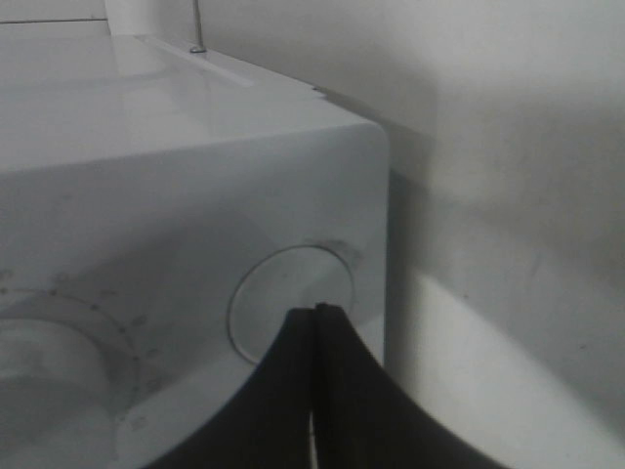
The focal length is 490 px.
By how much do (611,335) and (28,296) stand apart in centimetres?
11.3

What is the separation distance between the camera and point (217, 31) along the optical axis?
0.981ft

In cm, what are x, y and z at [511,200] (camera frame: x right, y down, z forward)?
(4.5, -0.3, 11.2)

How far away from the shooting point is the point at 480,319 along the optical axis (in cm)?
12.9

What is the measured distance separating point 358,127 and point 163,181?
4.8cm

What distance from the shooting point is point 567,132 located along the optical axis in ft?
0.32

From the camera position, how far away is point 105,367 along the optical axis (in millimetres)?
106

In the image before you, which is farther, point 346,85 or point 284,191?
point 346,85

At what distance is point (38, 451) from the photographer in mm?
90

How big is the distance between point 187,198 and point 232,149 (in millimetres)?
14

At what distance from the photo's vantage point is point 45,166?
9.2 cm

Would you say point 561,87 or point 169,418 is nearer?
point 561,87

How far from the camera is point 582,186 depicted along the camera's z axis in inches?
3.76

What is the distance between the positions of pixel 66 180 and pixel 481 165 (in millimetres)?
91

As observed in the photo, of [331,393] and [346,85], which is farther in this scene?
[346,85]

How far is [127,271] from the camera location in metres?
0.10

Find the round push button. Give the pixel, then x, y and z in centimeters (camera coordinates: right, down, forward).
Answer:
(281, 294), at (-0.8, 2.0, 12.2)

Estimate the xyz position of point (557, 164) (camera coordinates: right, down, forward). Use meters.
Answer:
(0.049, -0.010, 0.100)
